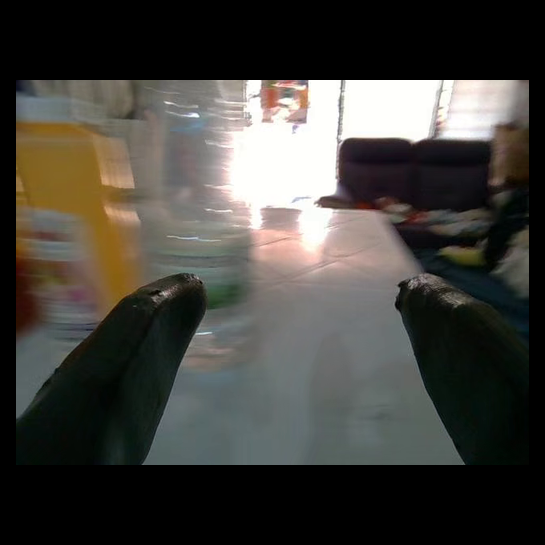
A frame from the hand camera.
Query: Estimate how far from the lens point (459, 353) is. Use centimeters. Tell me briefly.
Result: Depth: 7.2 cm.
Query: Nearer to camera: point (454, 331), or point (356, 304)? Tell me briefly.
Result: Point (454, 331), by the look of it.
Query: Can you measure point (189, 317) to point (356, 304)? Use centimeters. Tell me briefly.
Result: 28.4 cm
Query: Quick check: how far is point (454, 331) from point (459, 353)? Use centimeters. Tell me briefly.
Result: approx 0.5 cm
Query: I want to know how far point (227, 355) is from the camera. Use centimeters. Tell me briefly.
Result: 25.2 cm or so.
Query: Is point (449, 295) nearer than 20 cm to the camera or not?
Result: yes
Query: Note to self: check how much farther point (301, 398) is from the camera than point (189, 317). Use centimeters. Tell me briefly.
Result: 12.9 cm.
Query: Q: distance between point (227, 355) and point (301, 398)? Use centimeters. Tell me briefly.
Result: The distance is about 6.7 cm.
